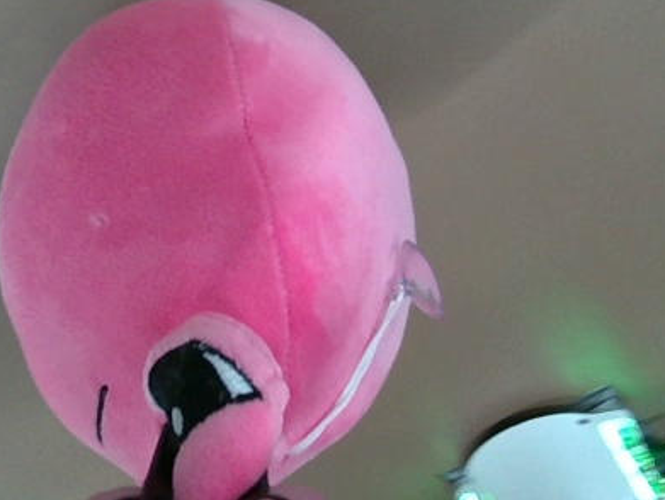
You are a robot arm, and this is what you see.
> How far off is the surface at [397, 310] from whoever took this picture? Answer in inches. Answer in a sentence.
The distance between the lens and the surface at [397, 310] is 7.6 inches.
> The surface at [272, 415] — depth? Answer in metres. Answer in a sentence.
In this image, the depth of the surface at [272, 415] is roughly 0.136 metres.
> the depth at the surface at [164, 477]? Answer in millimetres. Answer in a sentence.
From the viewpoint of this photo, the surface at [164, 477] is 131 millimetres away.
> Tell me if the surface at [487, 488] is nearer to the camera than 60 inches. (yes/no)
Yes
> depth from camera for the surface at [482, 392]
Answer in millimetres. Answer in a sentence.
From the lens, the surface at [482, 392] is about 618 millimetres away.
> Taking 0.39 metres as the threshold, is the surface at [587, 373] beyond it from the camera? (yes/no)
Yes
